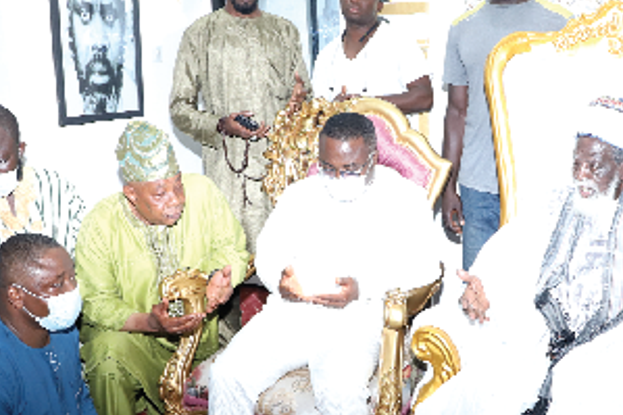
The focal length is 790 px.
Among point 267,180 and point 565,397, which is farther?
point 267,180

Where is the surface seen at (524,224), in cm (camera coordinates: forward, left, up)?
(323, -89, -7)

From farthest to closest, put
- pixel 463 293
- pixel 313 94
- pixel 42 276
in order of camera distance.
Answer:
pixel 313 94, pixel 463 293, pixel 42 276

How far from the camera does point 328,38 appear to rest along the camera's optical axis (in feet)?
24.1

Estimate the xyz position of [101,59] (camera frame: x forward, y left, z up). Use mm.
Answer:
(5223, 1317, 932)

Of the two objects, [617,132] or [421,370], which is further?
[421,370]

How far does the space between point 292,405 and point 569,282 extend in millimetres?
1184

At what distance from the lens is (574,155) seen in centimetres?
303

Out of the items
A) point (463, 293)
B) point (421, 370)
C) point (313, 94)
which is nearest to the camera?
point (463, 293)

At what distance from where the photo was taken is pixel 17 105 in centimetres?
483

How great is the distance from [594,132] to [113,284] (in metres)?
2.13

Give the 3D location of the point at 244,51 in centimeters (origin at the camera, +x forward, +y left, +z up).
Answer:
(483, 39, 93)

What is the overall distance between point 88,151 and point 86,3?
91cm

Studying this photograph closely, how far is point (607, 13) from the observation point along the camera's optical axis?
341 cm

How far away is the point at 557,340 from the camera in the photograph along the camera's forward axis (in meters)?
2.84

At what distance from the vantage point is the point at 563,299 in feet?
9.61

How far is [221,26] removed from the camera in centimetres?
487

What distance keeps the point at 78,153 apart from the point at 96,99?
0.37 metres

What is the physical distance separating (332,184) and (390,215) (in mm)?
297

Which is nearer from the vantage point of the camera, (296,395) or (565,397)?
(565,397)

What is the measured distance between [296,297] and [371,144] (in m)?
0.74

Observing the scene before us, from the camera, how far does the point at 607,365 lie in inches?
107

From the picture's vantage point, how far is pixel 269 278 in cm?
347
